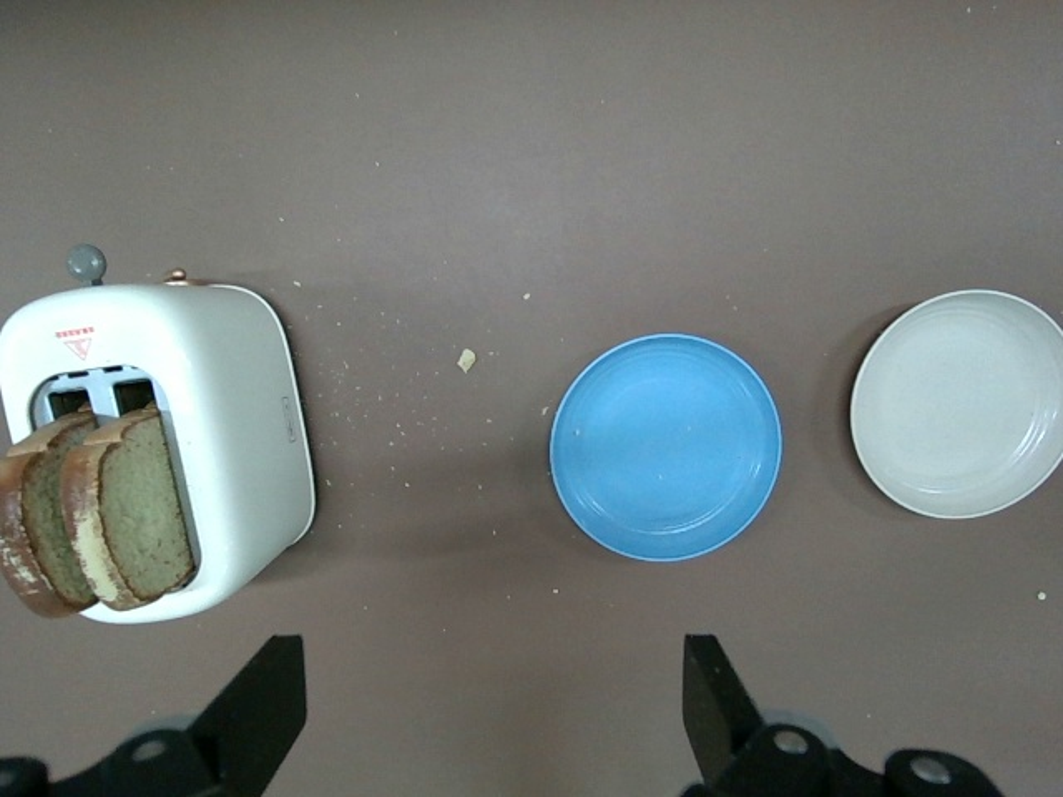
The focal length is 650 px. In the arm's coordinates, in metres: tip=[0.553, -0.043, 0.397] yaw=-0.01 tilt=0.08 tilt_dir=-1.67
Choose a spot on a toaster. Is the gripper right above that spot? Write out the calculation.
Toaster: pixel (193, 347)
Going straight down, the gripper lands at: (528, 397)
Offset right in the picture ≈ -0.209 m
Offset up in the picture ≈ 0.060 m
Picture right, in the arm's axes = (cos(yaw), sin(yaw)) = (cos(-0.01), sin(-0.01)) = (1.000, -0.010)
Picture up, in the arm's axes = (-sin(yaw), cos(yaw)) = (0.010, 1.000)
Move = offset right × picture right + offset up × picture up = -0.209 × (1.000, -0.010) + 0.060 × (0.010, 1.000) = (-0.208, 0.062) m
Goal = tip + move = (0.553, -0.043) + (-0.208, 0.062) = (0.345, 0.019) m
Distance to move = √((-0.208)² + 0.062²) = 0.217 m
Lined up (within 0.02 m)? 0.217 ≥ 0.02, so no
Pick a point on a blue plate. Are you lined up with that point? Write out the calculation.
Blue plate: pixel (666, 444)
Going straight down, the gripper lands at: (528, 397)
Offset right in the picture ≈ 0.120 m
Offset up in the picture ≈ -0.043 m
Picture right, in the arm's axes = (cos(yaw), sin(yaw)) = (cos(-0.01), sin(-0.01)) = (1.000, -0.010)
Picture up, in the arm's axes = (-sin(yaw), cos(yaw)) = (0.010, 1.000)
Move = offset right × picture right + offset up × picture up = 0.120 × (1.000, -0.010) + (-0.043) × (0.010, 1.000) = (0.120, -0.044) m
Goal = tip + move = (0.553, -0.043) + (0.120, -0.044) = (0.673, -0.087) m
Distance to move = √(0.120² + (-0.044)²) = 0.128 m
Lined up (within 0.02 m)? 0.128 ≥ 0.02, so no
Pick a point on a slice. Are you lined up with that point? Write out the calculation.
Slice: pixel (127, 530)
Going straight down, the gripper lands at: (528, 397)
Offset right in the picture ≈ -0.225 m
Offset up in the picture ≈ -0.038 m
Picture right, in the arm's axes = (cos(yaw), sin(yaw)) = (cos(-0.01), sin(-0.01)) = (1.000, -0.010)
Picture up, in the arm's axes = (-sin(yaw), cos(yaw)) = (0.010, 1.000)
Move = offset right × picture right + offset up × picture up = -0.225 × (1.000, -0.010) + (-0.038) × (0.010, 1.000) = (-0.225, -0.036) m
Goal = tip + move = (0.553, -0.043) + (-0.225, -0.036) = (0.328, -0.079) m
Distance to move = √((-0.225)² + (-0.036)²) = 0.228 m
Lined up (within 0.02 m)? 0.228 ≥ 0.02, so no
